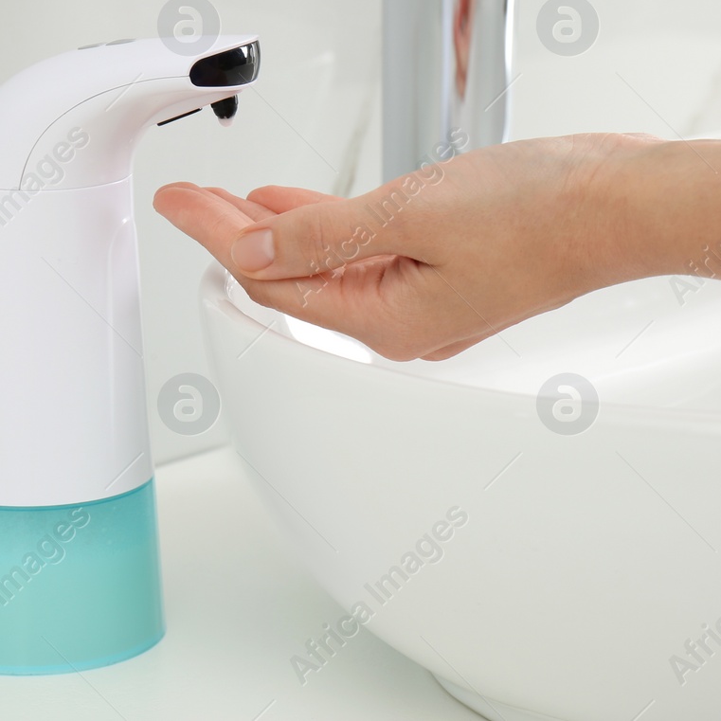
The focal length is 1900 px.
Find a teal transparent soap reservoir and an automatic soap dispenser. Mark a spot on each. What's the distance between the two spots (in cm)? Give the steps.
Teal transparent soap reservoir: at (35, 584), depth ~ 55.0 cm
Automatic soap dispenser: at (47, 364), depth ~ 54.0 cm
Offset in the image plane ~ 6.4 cm
Depth offset = 55.0 - 54.0 = 1.0 cm
Straight-line distance = sqrt(offset in the image plane**2 + depth offset**2) = sqrt(6.4**2 + 1.0**2) = 6.5 cm
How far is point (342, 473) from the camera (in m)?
0.50
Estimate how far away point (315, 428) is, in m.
0.50
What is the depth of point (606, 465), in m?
0.47
